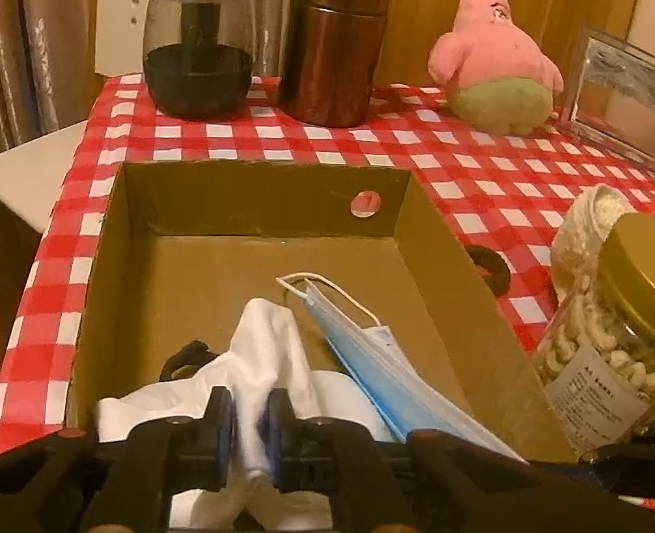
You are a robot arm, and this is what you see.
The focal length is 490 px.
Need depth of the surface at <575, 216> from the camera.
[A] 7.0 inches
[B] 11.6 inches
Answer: B
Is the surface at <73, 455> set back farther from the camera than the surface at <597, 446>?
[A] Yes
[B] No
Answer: B
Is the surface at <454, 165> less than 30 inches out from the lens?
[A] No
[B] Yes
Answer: B
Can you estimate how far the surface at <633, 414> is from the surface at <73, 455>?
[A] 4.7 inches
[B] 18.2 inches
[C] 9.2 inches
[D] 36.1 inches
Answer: C
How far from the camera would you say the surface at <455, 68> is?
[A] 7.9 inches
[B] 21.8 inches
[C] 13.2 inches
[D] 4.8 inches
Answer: B
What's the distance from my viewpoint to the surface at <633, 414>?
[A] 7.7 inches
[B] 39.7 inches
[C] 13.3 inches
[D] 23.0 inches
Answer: A
